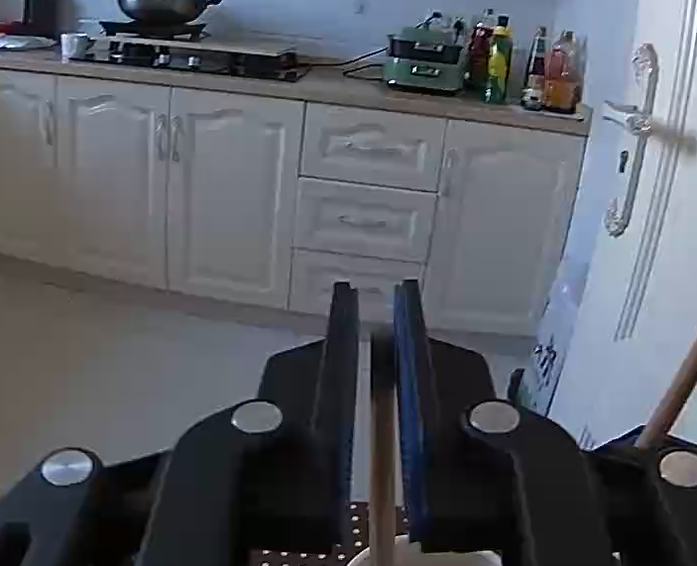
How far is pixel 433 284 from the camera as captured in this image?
1820 mm

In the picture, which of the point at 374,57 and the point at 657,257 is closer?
the point at 657,257

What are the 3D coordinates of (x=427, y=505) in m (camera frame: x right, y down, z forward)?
(0.009, 0.028, 0.073)

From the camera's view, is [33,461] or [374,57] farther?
[374,57]

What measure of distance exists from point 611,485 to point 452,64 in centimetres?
175.2

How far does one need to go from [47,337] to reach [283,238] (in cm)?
77.1

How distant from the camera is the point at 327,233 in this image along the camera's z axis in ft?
5.820

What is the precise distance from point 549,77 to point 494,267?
0.584 metres

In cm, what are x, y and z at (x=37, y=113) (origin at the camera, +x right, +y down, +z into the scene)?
(-98.2, -48.3, 169.1)

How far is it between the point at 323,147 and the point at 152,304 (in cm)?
76.7

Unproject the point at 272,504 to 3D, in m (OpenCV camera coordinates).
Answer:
(-0.010, 0.028, 0.074)

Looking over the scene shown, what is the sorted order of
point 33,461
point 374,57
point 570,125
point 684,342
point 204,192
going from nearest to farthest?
1. point 684,342
2. point 33,461
3. point 570,125
4. point 204,192
5. point 374,57

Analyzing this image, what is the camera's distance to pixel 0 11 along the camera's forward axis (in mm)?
2025

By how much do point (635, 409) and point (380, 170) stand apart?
113.8 cm

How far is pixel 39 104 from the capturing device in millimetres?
1680

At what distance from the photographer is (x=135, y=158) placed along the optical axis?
5.655ft

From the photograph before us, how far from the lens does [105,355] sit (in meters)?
1.632

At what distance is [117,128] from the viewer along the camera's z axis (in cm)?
168.9

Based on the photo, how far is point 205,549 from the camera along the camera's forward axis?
0.061 metres

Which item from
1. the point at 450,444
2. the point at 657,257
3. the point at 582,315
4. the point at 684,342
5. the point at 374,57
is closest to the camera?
the point at 450,444

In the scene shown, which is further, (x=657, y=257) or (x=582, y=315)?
(x=582, y=315)

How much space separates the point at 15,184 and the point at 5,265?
1.051ft

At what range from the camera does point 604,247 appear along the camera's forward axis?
2.504 ft
